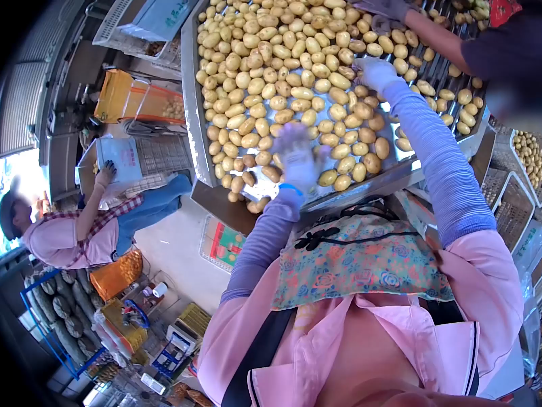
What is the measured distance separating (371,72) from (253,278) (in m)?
0.470

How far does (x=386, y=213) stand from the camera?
16.09 inches

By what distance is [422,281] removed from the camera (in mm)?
181

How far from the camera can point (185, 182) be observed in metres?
1.669

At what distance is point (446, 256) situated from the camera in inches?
7.42

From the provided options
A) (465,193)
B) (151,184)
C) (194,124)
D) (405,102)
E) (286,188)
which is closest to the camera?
(465,193)

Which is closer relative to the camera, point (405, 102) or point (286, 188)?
point (405, 102)

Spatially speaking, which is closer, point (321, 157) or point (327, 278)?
point (327, 278)

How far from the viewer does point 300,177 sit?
0.457 meters

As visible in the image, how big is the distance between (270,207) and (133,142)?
1088mm

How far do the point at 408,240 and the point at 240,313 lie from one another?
0.250 metres

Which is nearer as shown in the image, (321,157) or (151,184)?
(321,157)

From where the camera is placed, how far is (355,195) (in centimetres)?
47.3

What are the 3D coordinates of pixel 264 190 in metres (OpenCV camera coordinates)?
(-0.019, -0.037, 0.604)

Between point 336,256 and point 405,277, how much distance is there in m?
0.102

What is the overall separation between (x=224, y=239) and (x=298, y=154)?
754mm

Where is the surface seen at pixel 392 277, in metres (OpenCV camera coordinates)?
(0.130, 0.082, 0.189)

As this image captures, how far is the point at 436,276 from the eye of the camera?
0.180 meters

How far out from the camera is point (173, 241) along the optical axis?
1942 millimetres

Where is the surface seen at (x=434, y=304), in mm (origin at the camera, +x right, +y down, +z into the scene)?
(166, 108, 148)

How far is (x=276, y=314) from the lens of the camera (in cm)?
22.4

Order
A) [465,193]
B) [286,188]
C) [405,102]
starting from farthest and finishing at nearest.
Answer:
[286,188] > [405,102] > [465,193]

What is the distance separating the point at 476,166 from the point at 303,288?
0.949 m
